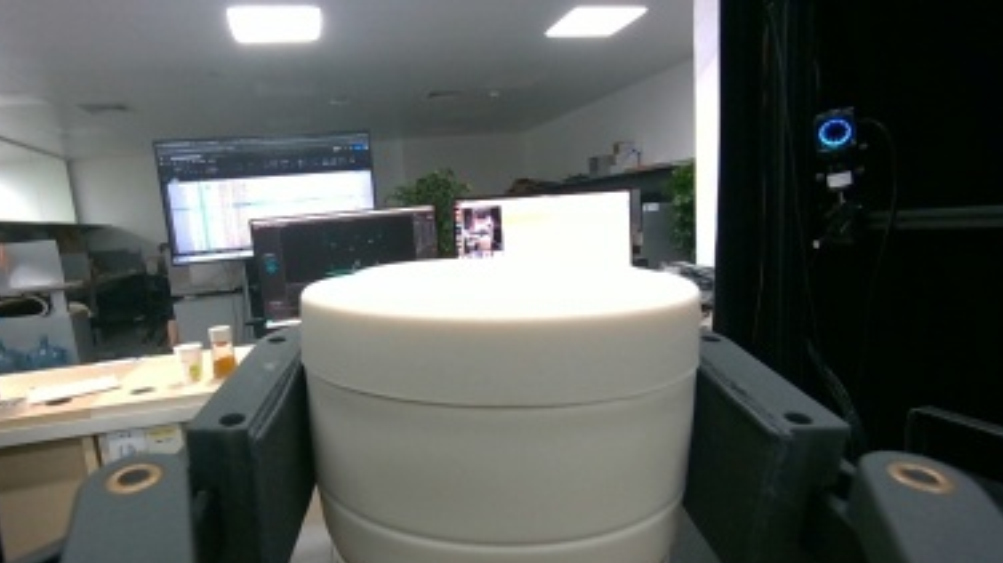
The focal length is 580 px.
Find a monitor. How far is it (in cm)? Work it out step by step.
Pixel: (236, 180)
Opposite edges: (165, 203), (372, 180)
Apparent size = √((372 − 165)² + (203 − 180)²) = 208 px
True size ≈ 130.2 cm
Distance = focal length × true size / apparent size = 580 × 130.2 / 208 = 363.1 cm
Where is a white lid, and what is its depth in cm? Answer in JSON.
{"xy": [494, 332], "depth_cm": 6.3}
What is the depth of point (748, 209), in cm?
117.3
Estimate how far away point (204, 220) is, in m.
3.635
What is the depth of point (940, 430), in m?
0.319
